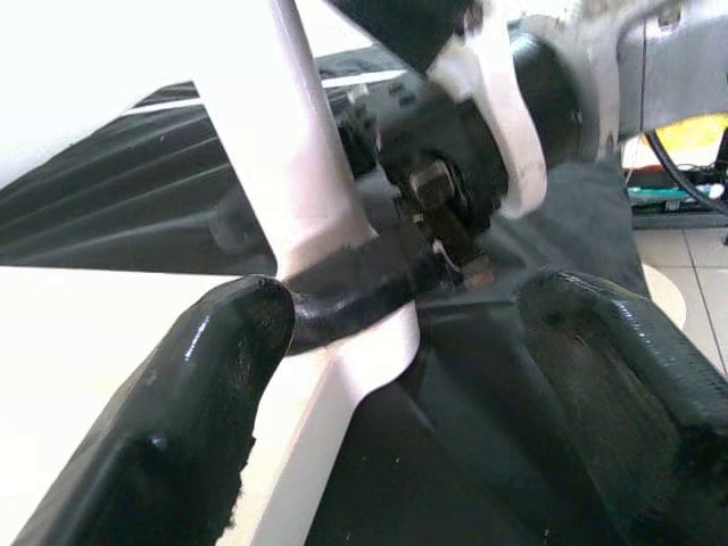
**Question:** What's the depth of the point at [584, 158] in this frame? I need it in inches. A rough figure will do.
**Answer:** Around 6 inches

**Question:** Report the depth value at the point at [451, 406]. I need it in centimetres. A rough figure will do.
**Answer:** Around 18 centimetres

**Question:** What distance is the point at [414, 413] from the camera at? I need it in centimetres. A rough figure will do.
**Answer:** Around 19 centimetres

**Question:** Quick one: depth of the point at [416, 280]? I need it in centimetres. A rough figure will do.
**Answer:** Around 14 centimetres

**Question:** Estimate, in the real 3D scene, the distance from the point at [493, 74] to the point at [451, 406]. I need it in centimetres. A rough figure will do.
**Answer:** Around 12 centimetres

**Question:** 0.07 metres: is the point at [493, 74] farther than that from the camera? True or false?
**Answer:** True

